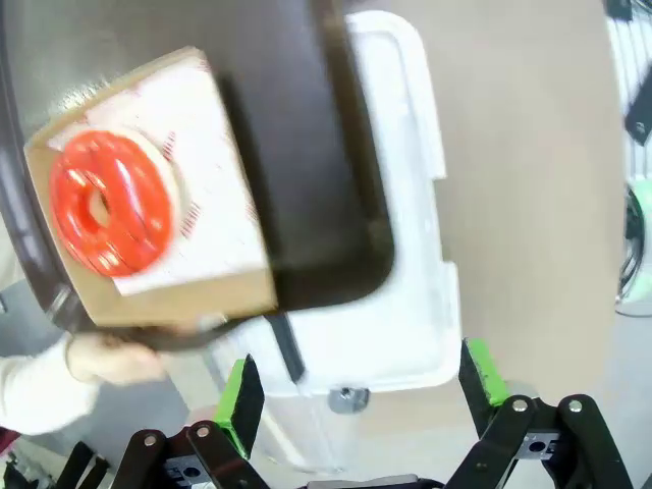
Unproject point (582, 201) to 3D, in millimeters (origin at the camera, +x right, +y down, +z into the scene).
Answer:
(305, -58, 362)

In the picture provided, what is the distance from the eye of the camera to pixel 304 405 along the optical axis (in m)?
0.53

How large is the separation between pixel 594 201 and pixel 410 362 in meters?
0.32

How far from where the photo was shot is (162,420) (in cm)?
208.2

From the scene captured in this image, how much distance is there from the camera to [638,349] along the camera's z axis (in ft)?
3.72

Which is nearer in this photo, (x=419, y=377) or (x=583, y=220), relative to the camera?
(x=583, y=220)

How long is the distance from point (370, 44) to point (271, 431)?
596mm

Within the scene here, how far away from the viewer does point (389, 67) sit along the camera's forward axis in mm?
334

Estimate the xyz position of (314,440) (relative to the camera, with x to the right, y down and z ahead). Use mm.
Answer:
(-19, 328, 577)

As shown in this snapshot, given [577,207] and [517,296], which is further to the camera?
[517,296]

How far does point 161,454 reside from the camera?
86 millimetres

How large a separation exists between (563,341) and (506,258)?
17.5cm

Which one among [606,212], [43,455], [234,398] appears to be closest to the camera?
[234,398]

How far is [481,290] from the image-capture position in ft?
1.40

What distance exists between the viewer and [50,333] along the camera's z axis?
203.9 cm

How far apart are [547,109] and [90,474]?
12.973 feet

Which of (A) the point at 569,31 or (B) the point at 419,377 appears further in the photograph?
(B) the point at 419,377

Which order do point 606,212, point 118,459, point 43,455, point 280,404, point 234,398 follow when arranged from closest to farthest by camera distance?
point 234,398 < point 606,212 < point 280,404 < point 118,459 < point 43,455

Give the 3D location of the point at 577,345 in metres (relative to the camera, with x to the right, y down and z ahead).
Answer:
(0.366, 0.140, 0.438)

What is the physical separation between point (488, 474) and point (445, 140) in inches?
13.94

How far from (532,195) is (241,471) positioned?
0.41 meters

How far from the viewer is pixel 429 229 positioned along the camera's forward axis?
15.47 inches

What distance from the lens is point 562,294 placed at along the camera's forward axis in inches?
16.19
